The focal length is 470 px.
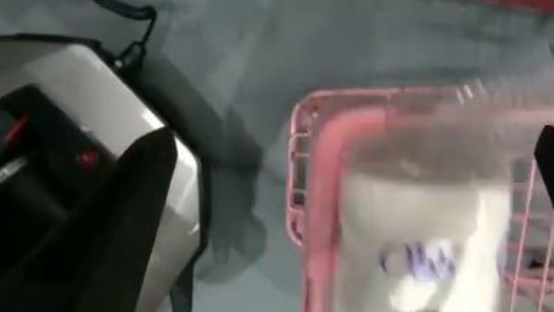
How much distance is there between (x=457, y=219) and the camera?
18.7cm

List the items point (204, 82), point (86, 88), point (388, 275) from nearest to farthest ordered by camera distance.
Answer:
point (388, 275) < point (86, 88) < point (204, 82)

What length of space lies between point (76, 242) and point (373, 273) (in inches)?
5.62

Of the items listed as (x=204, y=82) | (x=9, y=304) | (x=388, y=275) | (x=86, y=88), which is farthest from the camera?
(x=204, y=82)

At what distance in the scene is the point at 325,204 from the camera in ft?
0.713

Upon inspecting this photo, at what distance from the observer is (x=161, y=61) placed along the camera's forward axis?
3.039 feet

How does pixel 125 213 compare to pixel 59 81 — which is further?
pixel 59 81

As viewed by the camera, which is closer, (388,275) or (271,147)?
(388,275)

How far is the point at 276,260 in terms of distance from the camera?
41.09 inches

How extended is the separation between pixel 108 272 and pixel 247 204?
919mm

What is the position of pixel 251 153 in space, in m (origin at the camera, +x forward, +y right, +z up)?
(0.972, -0.050, 0.004)

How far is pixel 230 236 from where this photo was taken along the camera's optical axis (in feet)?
3.391

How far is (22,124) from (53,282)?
0.739 meters

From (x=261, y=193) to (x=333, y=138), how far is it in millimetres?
796

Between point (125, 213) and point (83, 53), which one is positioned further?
point (83, 53)

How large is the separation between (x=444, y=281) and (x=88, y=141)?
2.174 ft

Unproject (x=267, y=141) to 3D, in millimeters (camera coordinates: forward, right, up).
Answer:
(963, -17, 28)

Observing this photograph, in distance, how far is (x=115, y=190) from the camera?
0.349ft

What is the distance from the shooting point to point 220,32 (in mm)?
907

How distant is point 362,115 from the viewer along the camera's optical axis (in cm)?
20.5

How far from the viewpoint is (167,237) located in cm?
72.0

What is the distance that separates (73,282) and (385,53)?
881 millimetres

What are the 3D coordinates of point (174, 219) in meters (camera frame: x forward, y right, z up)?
(0.721, -0.153, -0.096)
